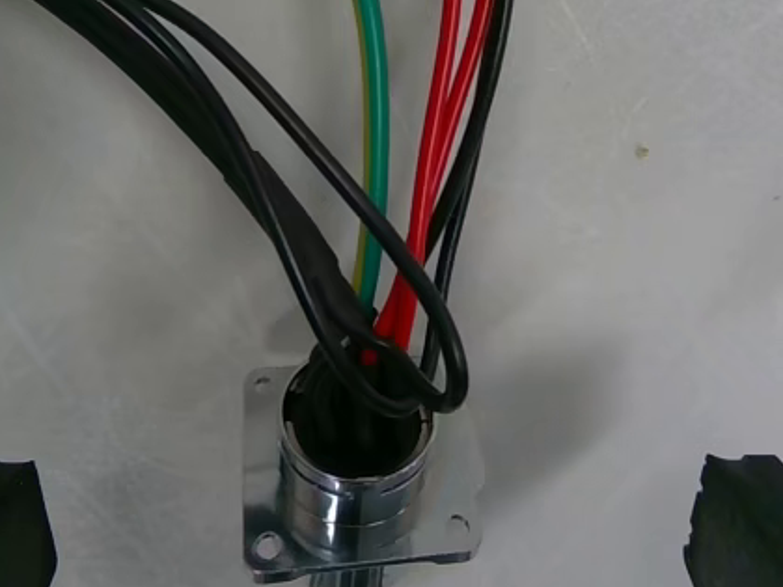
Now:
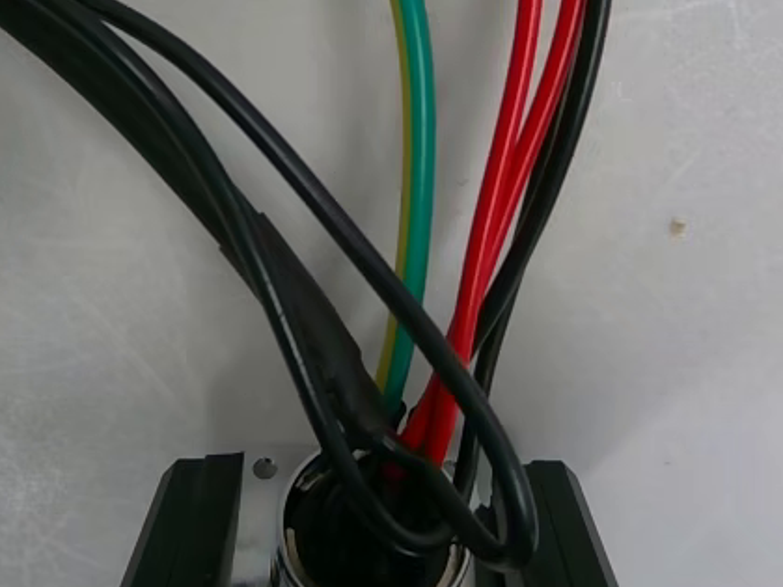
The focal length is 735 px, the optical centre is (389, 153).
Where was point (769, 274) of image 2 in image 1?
[722, 188]
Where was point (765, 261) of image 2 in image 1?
[718, 177]
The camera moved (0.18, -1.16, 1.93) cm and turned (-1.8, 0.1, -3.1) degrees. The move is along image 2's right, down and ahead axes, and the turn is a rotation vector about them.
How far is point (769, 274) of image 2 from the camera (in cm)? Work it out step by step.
Match in image 1: (722, 188)
Lens distortion: small
Corrected for the turn = (722, 188) rotated by (1.8, -0.1, 3.1) degrees = (718, 183)
Parallax in y = 183 - 274 = -91 px
Pixels from centre = 183 - 153 = 30 px
Depth = (focal length × move down - pixels from centre × move ahead) / parallax = (735 × (-1.16) - 30 × 1.93) / (-91) = (-852.6 - 57.9) / (-91) = -910.5 / (-91) = 10.0 cm
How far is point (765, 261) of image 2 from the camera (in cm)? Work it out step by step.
Match in image 1: (718, 177)
Lens distortion: small
Corrected for the turn = (718, 177) rotated by (1.8, -0.1, 3.1) degrees = (715, 172)
Parallax in y = 172 - 261 = -89 px
Pixels from centre = 172 - 153 = 19 px
Depth = (focal length × move down - pixels from centre × move ahead) / parallax = (735 × (-1.16) - 19 × 1.93) / (-89) = (-852.6 - 36.67) / (-89) = -889.27 / (-89) = 10.0 cm
